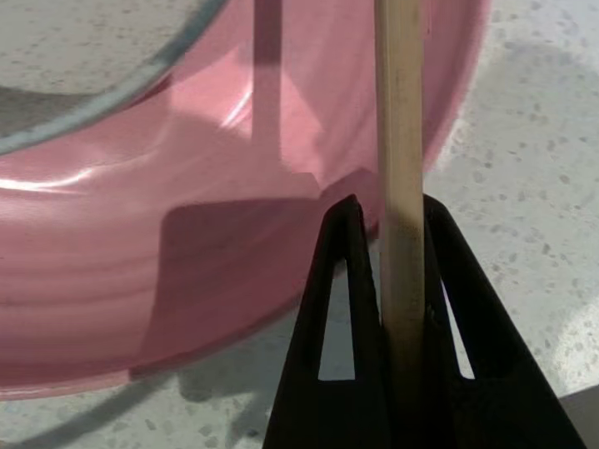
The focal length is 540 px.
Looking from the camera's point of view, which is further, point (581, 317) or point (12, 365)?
point (581, 317)

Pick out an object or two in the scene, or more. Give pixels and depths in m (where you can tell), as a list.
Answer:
- pink plate [21, 282]: 0.132 m
- single chopstick [399, 100]

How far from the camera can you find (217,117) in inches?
5.70

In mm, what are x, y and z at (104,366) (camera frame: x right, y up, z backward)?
(-44, -32, -124)

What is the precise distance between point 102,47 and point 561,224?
0.479 ft

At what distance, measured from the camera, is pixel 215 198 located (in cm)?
14.4

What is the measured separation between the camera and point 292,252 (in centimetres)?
14.0

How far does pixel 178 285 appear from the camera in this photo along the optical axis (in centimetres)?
13.9

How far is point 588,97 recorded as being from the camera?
168mm

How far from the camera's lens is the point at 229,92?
0.14 meters

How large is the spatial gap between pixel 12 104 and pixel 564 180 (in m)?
0.16

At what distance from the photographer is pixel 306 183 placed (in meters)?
0.15

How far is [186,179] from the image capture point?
14.3cm

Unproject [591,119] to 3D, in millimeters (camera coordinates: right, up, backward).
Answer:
(95, 34, -169)

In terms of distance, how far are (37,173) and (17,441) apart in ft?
0.23

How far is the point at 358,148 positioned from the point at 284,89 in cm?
2.5

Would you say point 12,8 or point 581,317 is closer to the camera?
point 12,8
